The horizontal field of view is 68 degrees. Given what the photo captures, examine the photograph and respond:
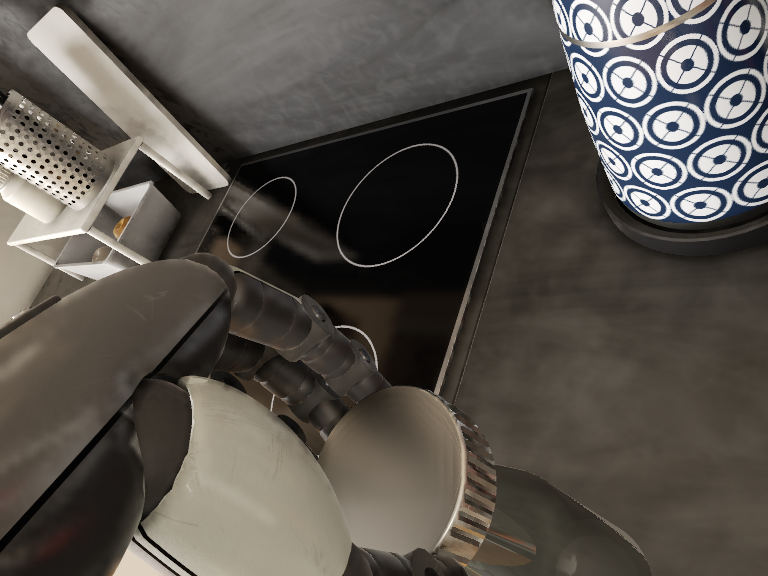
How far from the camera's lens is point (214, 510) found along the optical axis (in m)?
0.071

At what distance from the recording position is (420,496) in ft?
0.442

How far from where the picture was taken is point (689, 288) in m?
0.419

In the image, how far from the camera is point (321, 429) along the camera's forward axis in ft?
0.550

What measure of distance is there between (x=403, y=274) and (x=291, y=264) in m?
0.206

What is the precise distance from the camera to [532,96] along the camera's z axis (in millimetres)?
634

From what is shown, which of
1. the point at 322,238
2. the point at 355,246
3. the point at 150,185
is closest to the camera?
the point at 355,246

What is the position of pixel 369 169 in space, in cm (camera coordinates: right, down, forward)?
(-1.9, -15.9, 75.7)

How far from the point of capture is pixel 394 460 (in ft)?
0.474

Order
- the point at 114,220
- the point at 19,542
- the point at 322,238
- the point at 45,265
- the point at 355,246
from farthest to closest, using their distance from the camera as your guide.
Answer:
the point at 45,265
the point at 114,220
the point at 322,238
the point at 355,246
the point at 19,542

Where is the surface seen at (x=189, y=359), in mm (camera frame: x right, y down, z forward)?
(-30, 11, 86)

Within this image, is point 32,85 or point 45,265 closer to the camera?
point 32,85

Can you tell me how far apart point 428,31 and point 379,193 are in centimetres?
19.5

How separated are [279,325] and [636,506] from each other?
1.085 feet

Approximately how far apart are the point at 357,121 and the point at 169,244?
1.495ft

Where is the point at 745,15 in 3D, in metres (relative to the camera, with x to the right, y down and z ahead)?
(0.195, -0.147, 0.304)

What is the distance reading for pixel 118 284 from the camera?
0.293 ft

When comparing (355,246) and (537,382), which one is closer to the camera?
(537,382)

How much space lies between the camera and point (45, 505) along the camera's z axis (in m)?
0.054

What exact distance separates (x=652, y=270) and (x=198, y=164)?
80.6cm

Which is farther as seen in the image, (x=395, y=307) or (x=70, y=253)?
(x=70, y=253)

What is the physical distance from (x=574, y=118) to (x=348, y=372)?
1.663ft

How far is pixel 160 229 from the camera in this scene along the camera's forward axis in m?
1.048
